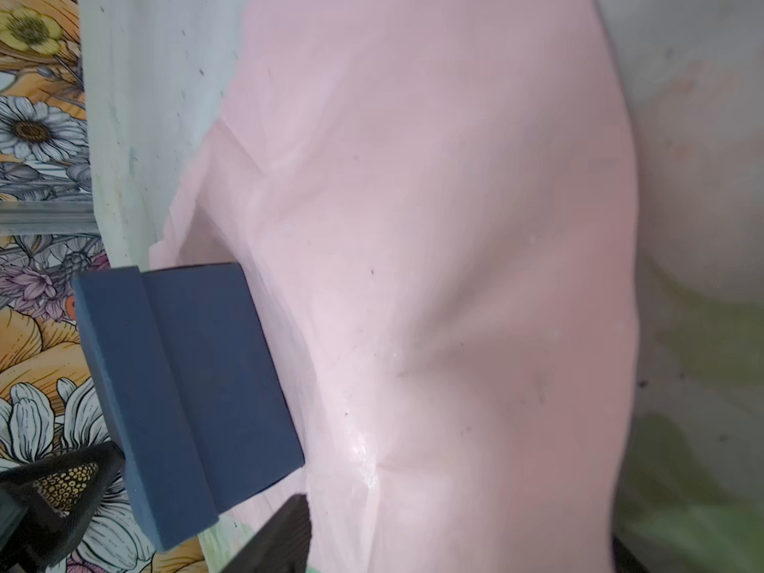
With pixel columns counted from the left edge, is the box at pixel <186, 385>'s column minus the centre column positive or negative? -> negative
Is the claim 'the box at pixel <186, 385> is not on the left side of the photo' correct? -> no
